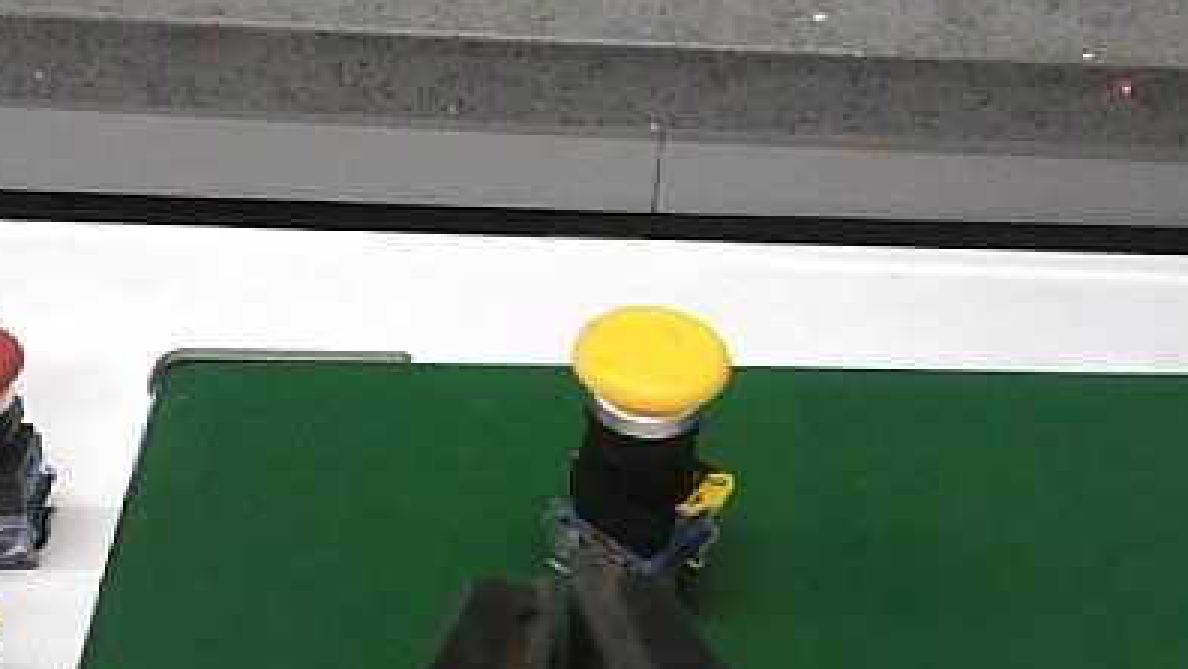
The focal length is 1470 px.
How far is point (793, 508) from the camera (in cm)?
41.8
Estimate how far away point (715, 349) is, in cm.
35.0
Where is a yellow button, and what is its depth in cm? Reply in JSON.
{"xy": [652, 361], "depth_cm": 34.5}
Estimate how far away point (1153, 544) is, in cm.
41.5
